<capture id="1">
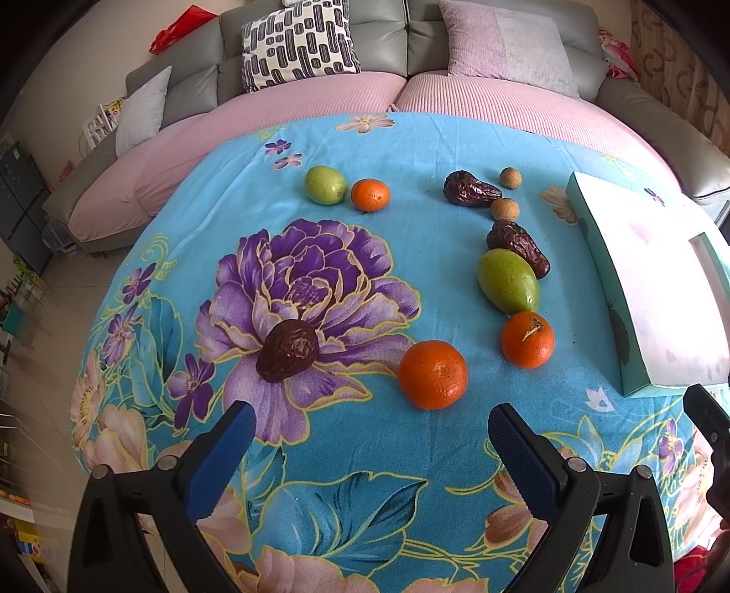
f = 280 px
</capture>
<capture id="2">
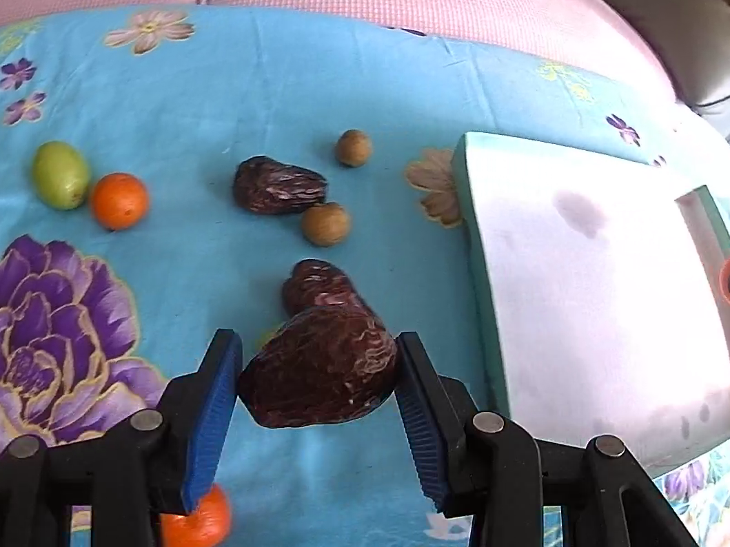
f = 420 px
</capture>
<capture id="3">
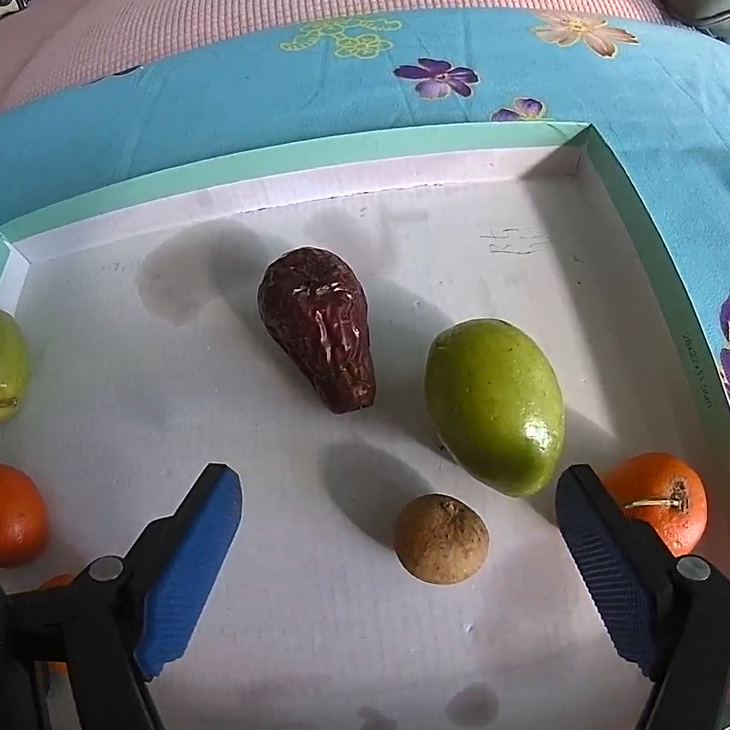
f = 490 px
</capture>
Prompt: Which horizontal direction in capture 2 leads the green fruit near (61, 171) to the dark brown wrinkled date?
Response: right

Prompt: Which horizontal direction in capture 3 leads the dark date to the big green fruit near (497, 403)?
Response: right

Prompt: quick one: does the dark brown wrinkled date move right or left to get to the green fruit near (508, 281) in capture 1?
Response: right

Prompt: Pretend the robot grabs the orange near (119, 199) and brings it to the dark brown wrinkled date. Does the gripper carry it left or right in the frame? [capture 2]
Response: right

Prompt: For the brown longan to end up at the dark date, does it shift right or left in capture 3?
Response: left

